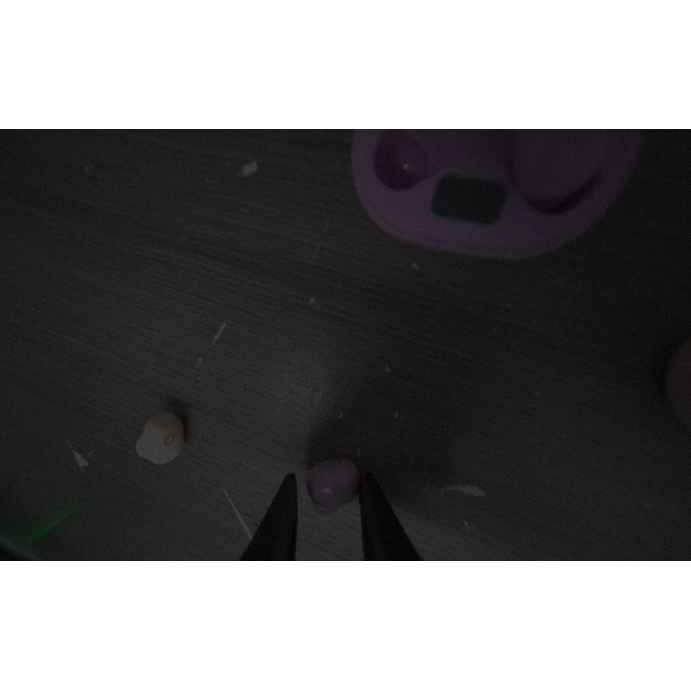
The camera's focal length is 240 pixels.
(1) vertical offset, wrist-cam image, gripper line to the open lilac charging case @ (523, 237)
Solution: 84mm up.
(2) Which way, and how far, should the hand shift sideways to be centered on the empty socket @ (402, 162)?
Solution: 20mm to the right.
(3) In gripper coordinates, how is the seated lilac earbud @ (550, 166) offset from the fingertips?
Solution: 45mm to the right, 96mm up, 3mm back.
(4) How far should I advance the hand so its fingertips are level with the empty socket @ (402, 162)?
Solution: 12mm.
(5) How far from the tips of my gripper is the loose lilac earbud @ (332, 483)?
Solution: 5mm.
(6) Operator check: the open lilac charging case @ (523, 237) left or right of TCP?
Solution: Right.
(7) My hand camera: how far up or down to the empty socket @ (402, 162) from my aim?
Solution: 99mm up.
